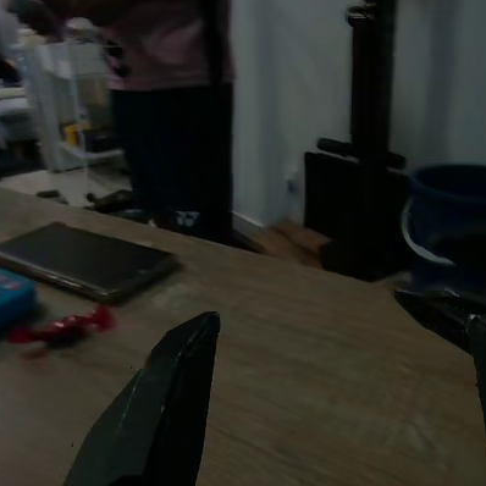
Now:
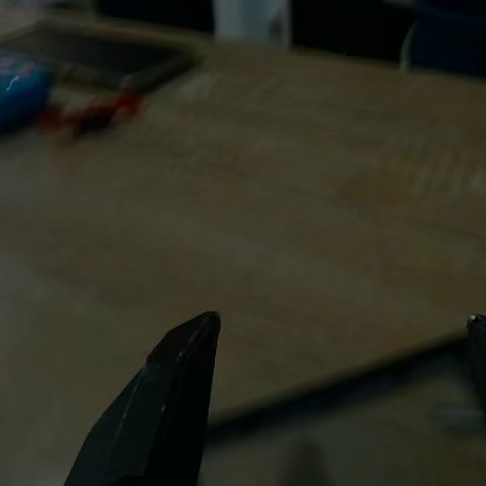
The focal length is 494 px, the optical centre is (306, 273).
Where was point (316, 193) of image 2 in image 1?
[252, 440]
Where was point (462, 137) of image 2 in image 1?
[409, 373]
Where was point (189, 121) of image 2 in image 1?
[153, 340]
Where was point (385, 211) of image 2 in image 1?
[314, 469]
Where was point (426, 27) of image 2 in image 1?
[423, 202]
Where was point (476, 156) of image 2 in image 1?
[419, 399]
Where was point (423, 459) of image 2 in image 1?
out of view
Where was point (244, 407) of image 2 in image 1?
out of view
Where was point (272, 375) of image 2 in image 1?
out of view
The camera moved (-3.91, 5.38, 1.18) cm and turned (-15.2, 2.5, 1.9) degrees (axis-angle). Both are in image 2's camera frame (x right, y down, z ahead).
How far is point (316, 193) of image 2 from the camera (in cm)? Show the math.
In image 1: (252, 440)
Lens distortion: small
Without the rotation = (252, 440) rotated by (15.2, -2.5, -1.9) degrees = (237, 305)
Disparity in y = 305 − 193 = 112 px
Pixels from centre = 305 − 273 = 32 px
Depth = (focal length × move down − pixels from centre × move ahead) ÷ disparity = (494 × 5.38 − 32 × 1.18) ÷ 112 = (2657.72 − 37.76) ÷ 112 = 2619.96 ÷ 112 = 23.4 cm
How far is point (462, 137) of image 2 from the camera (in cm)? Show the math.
In image 1: (409, 373)
Lens distortion: small
Without the rotation = (409, 373) rotated by (15.2, -2.5, -1.9) degrees = (386, 237)
Disparity in y = 237 − 137 = 100 px
Pixels from centre = 237 − 273 = -36 px
Depth = (focal length × move down − pixels from centre × move ahead) ÷ disparity = (494 × 5.38 − (-36) × 1.18) ÷ 100 = (2657.72 − (-42.48)) ÷ 100 = 2700.2 ÷ 100 = 27.0 cm
